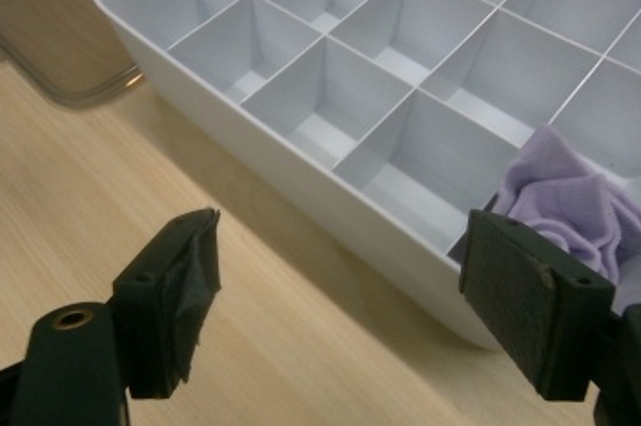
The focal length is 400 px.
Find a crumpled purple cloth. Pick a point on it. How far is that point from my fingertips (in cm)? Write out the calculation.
Where the fingertips would meet: pixel (334, 230), depth ≈ 11.2 cm
Crumpled purple cloth: pixel (574, 212), depth ≈ 16.4 cm
Forward = object depth - fingertip depth = 16.4 - 11.2 = 5.2 cm
Right of the fingertips ≈ 10.5 cm
Down from the fingertips ≈ -0.5 cm
Total distance = √(forward² + right² + down²) = √(5.2² + 10.5² + (-0.5)²) = 11.7 cm
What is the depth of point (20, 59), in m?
0.30
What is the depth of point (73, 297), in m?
0.22
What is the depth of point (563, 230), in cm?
15.7
